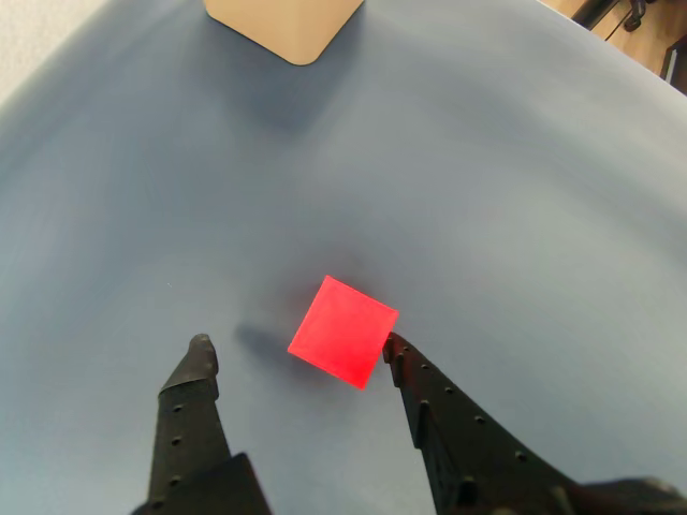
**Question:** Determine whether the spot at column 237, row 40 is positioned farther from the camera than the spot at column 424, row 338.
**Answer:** yes

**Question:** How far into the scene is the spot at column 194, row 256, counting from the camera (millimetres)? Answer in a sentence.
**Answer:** I'd say 150 mm.

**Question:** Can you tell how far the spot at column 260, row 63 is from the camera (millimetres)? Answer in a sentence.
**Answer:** I'd estimate 175 mm.

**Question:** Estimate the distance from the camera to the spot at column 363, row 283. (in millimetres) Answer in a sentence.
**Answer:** The depth is 154 mm.

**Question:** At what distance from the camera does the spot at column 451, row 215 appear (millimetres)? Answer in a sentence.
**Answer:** The spot at column 451, row 215 sits about 166 mm away.

